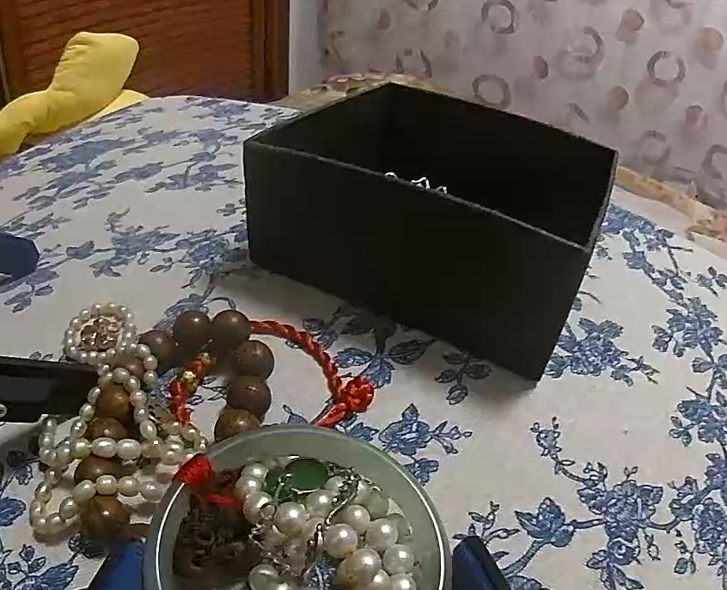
how far away is the spot at [384, 45] from the camera in this shot
In mm, please. Use a full sentence.
=> Along the camera's viewing axis, the spot at [384, 45] is 2094mm out.
depth check: the spot at [65, 197] beyond the spot at [274, 495]? Yes or no?
=> yes
Hey, which is nearer the camera, the spot at [536, 161] or the spot at [56, 125]? Use a full sentence.
=> Of the spot at [56, 125] and the spot at [536, 161], the one nearer the lens is the spot at [536, 161].
The spot at [108, 489] vs the spot at [367, 80]: is the first one nearer the camera? Yes or no?
=> yes
Straight-line distance, the spot at [65, 197] to the spot at [56, 125], in mm? Use a full sentence.
=> The estimated distance from the spot at [56, 125] to the spot at [65, 197] is 402mm.
How far is the spot at [274, 495] away from the spot at [536, 161], in mm? Tell me briefly.
=> Straight-line distance, the spot at [274, 495] to the spot at [536, 161]: 219mm.
Using depth, how far is the spot at [384, 45] from the spot at [108, 489], in mm? Use a full sentence.
=> The 3D distance between the spot at [384, 45] and the spot at [108, 489] comes to 2282mm.
